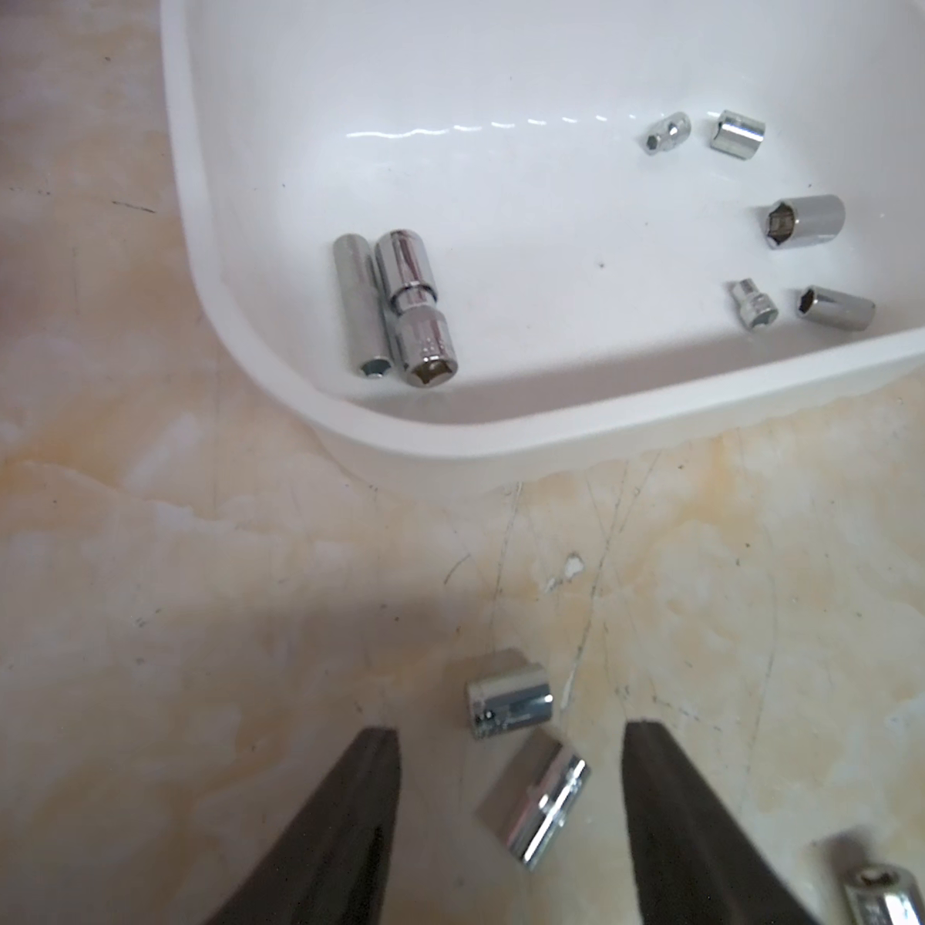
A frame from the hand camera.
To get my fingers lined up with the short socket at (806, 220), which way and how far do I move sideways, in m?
0.119 meters to the right

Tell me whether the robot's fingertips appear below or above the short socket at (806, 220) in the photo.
below

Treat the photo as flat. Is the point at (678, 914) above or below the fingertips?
below

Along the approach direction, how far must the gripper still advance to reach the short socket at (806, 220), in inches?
6.4 inches

